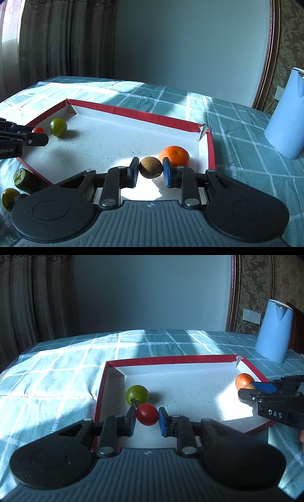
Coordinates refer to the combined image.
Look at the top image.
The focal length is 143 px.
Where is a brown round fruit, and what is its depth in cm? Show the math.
Position in the image: (151, 167)
Edges: (151, 156), (151, 178)
Size in the image = 178 − 156 = 22 px
Real size ≈ 2.1 cm
Depth = focal length × real size / size in the image = 143 × 2.1 / 22 = 13.7 cm
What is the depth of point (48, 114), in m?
0.246
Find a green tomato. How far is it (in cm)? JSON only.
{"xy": [58, 126], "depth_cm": 21.6}
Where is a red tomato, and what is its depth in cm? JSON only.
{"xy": [38, 130], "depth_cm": 16.1}
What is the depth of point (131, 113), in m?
0.274
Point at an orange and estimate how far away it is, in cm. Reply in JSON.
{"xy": [175, 155], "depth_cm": 18.1}
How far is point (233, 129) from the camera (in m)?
0.324
